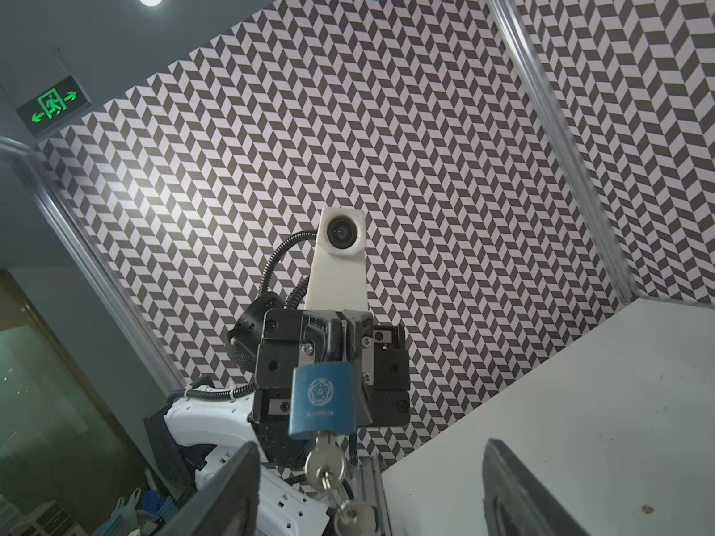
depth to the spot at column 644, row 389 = 17.4 inches.
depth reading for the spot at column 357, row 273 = 8.0 inches.
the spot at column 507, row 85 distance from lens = 26.1 inches.
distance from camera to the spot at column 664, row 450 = 14.0 inches.
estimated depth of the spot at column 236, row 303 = 26.1 inches.
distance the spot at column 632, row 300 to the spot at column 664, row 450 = 18.3 inches.
